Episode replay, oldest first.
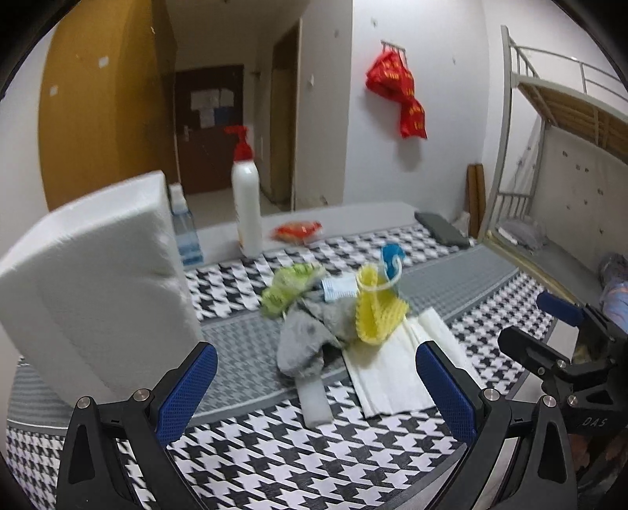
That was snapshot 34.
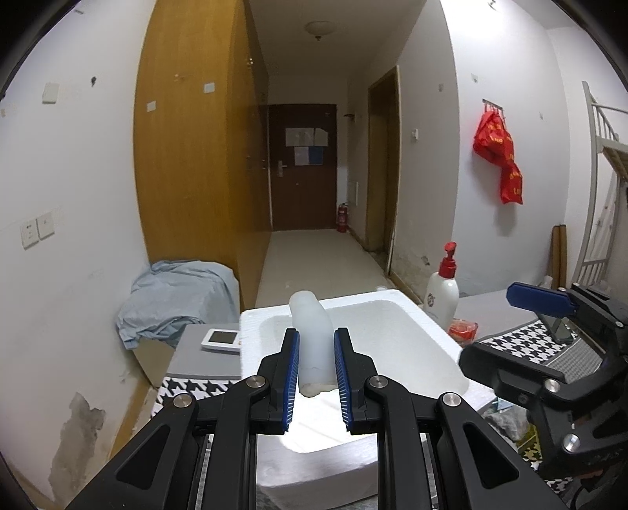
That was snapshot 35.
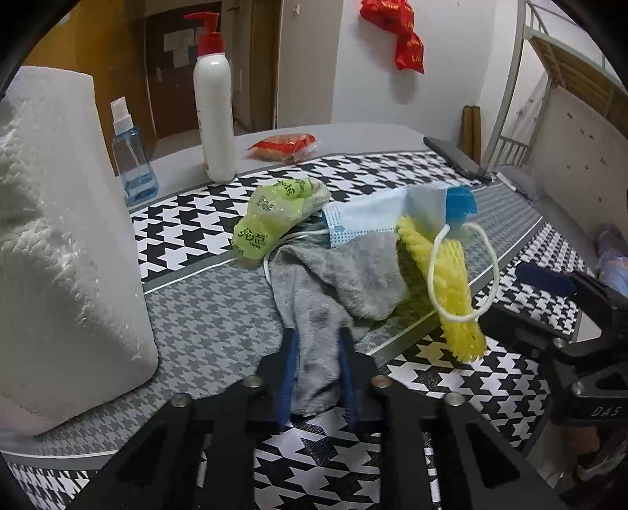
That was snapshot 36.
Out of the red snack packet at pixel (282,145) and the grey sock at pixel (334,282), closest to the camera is the grey sock.
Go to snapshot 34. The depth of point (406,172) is 151.6 centimetres.
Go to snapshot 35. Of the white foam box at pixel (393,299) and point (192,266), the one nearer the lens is the white foam box at pixel (393,299).
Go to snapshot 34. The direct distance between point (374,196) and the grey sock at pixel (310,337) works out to 148.1 centimetres.
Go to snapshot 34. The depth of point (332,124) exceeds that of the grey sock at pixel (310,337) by 111.6 centimetres.
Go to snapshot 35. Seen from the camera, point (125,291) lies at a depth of 97.4 centimetres.
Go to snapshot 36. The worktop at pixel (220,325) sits 13.5 centimetres from the camera.
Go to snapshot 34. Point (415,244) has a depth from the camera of 43.2 centimetres.
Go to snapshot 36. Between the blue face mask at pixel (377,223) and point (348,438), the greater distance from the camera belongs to the blue face mask at pixel (377,223).
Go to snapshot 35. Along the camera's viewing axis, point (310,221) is 382.6 centimetres out.
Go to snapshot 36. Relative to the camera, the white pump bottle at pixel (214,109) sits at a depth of 17.6 centimetres.
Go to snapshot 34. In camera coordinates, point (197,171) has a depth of 312.8 centimetres.
